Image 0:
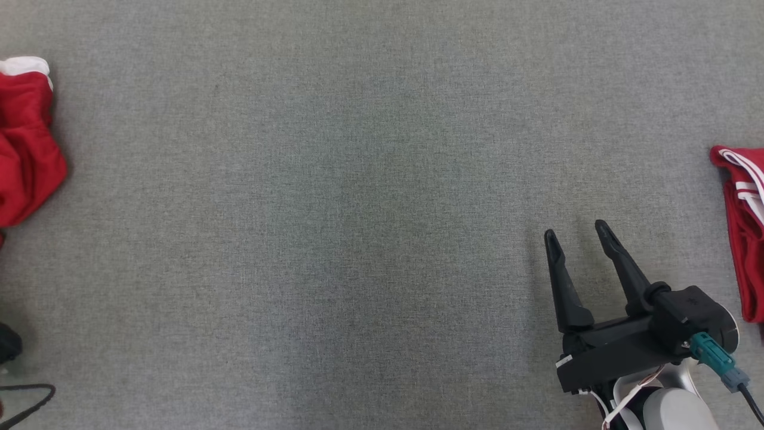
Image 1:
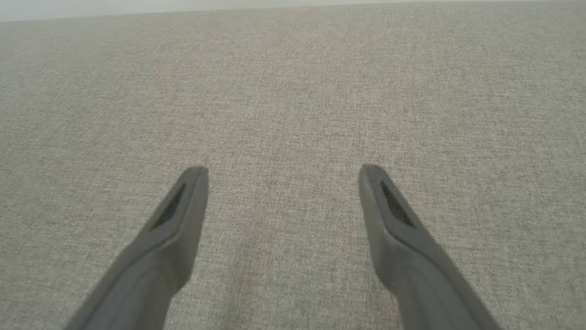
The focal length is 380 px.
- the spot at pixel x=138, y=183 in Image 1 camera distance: 17.4 cm.
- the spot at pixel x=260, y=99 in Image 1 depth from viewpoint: 20.8 cm.
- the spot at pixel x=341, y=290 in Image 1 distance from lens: 13.2 cm.
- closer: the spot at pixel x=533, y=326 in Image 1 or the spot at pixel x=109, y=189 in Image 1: The spot at pixel x=533, y=326 in Image 1.
